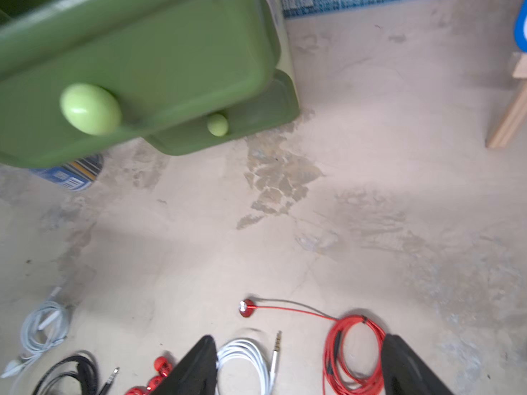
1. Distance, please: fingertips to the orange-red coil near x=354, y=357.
I'd put it at 0.148 meters.
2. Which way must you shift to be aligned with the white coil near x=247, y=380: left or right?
From what I can see, left.
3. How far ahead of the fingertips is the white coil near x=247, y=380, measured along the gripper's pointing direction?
It's 0.077 meters.
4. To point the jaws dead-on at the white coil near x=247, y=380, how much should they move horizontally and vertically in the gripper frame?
The gripper should go 0.051 meters to the left and 0.148 meters down.
